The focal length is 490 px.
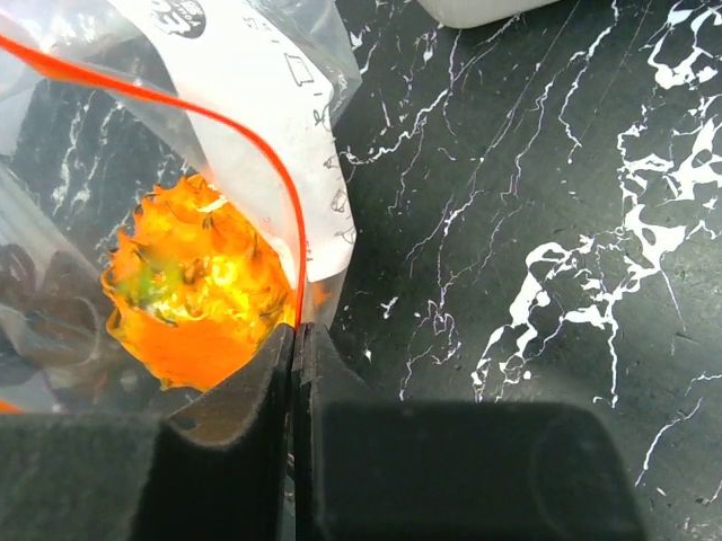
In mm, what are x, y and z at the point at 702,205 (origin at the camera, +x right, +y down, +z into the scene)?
(165, -31, 249)

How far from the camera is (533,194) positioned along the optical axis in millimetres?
284

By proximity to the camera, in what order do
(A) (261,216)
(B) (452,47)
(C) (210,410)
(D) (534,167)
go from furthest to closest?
(B) (452,47), (D) (534,167), (A) (261,216), (C) (210,410)

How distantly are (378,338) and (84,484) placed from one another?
29.7 centimetres

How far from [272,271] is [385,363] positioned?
154 mm

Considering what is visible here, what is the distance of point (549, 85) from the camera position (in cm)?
28.4

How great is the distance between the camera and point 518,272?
11.22 inches

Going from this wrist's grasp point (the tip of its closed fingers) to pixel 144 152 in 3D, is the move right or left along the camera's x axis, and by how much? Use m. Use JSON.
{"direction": "left", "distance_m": 0.174}

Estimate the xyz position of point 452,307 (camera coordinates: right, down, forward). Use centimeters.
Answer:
(5.5, 2.2, 30.1)

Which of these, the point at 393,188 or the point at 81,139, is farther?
the point at 81,139

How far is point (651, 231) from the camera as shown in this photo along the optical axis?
0.258 m

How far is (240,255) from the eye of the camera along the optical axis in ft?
0.601

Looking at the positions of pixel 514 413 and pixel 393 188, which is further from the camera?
pixel 393 188

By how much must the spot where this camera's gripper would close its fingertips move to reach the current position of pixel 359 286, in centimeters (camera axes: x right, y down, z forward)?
(1.8, -0.8, 18.3)

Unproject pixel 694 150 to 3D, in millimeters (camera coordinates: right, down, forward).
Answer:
(163, -59, 252)

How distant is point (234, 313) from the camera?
0.183 m

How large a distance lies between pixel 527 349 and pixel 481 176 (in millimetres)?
104

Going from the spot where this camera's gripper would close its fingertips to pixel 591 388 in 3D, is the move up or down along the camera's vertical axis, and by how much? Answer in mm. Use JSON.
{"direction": "down", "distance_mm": 43}

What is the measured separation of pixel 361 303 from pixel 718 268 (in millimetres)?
191

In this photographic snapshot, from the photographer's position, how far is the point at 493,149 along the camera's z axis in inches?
11.65

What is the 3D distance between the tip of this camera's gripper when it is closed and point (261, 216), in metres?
0.037

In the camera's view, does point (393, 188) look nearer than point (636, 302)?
No

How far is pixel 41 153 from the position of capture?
1.422 feet

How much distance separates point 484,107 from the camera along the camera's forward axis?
11.80 inches

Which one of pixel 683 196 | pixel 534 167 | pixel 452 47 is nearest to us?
pixel 683 196

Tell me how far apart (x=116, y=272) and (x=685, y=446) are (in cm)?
27.2
